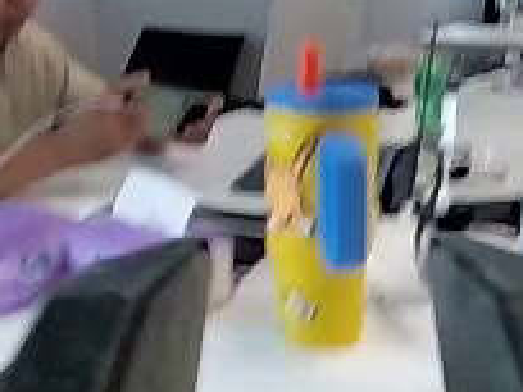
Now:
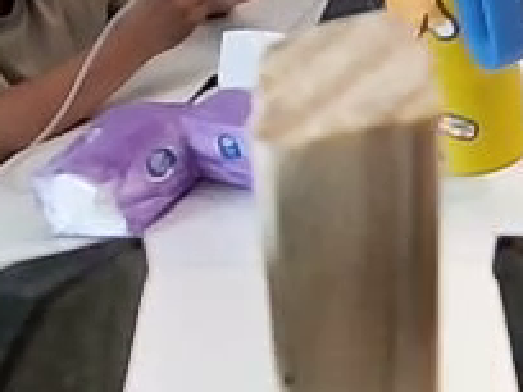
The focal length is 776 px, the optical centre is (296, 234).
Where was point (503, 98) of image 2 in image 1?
[343, 294]
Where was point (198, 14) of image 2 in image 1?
[124, 142]
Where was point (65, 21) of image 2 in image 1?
[11, 105]
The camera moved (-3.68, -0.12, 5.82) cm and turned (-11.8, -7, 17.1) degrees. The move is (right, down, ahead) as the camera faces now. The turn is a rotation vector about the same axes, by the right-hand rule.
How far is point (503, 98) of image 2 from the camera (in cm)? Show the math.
Same point in image 1: (343, 294)
Lens distortion: small
Without the rotation = (343, 294) rotated by (11.8, 7, -17.1) degrees = (431, 104)
Parallax in x = 431 − 503 = -72 px
Pixels from centre = 431 − 296 = 135 px
Depth = (focal length × move right − pixels from centre × move ahead) ÷ parallax = (776 × (-3.68) − 135 × 5.82) ÷ (-72) = (-2855.68 − 785.7) ÷ (-72) = -3641.38 ÷ (-72) = 50.6 cm
